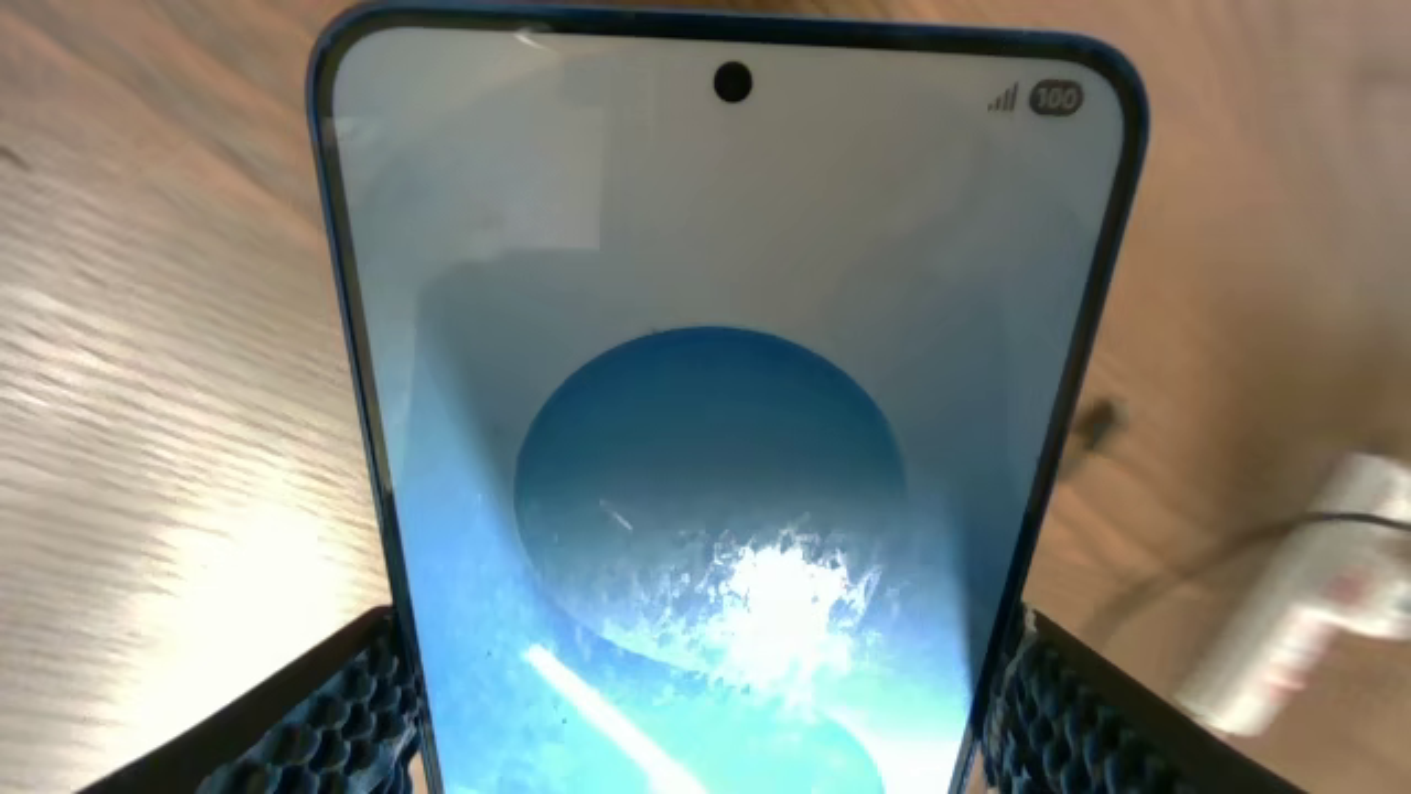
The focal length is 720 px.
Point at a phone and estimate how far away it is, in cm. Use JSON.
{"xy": [728, 239], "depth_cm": 6.5}
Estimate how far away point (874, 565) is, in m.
0.079
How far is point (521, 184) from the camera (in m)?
0.063
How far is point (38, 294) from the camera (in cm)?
13.9
